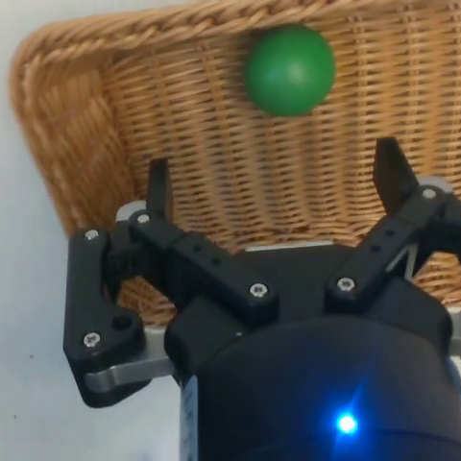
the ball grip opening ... 4 cm
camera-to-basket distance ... 30 cm
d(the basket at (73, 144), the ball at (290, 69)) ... 12 cm
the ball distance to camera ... 27 cm
